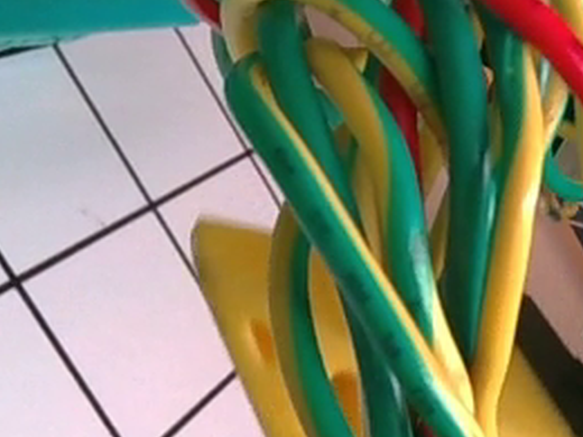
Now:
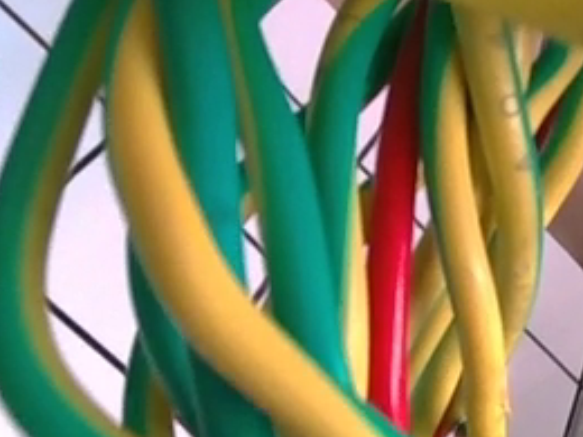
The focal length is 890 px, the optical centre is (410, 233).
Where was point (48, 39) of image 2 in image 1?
[104, 116]
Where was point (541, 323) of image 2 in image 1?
out of view
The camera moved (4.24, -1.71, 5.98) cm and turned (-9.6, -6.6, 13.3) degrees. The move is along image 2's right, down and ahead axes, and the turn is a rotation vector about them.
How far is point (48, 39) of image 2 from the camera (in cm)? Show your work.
In image 1: (104, 116)
Lens distortion: small
Without the rotation = (104, 116) rotated by (9.6, 6.6, -13.3) degrees = (171, 30)
Shift in x = 171 − 48 = 123 px
Pixels from centre = 171 − 410 = -239 px
Depth = (focal length × move right − pixels from centre × move ahead) ÷ shift = (890 × 4.24 − (-239) × 5.98) ÷ 123 = (3773.6 − (-1429.22)) ÷ 123 = 5202.82 ÷ 123 = 42.3 cm
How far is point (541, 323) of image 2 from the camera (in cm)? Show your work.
In image 1: out of view, so can't triangulate
Depth ≈ 56.6 cm
